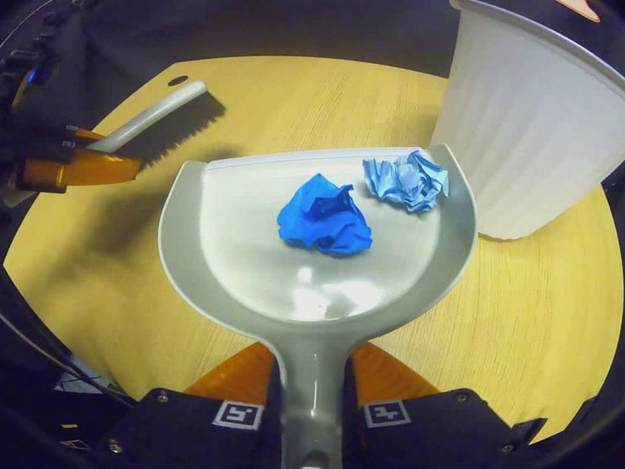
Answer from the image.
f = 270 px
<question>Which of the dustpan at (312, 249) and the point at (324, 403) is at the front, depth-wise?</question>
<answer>point at (324, 403)</answer>
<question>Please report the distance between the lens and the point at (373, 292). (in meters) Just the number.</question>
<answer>0.151</answer>
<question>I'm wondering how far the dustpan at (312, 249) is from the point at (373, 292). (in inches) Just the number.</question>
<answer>1.9</answer>
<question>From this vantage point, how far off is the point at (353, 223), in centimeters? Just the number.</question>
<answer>15.8</answer>
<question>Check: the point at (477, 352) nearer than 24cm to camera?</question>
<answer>Yes</answer>
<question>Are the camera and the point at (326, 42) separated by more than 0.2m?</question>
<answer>Yes</answer>
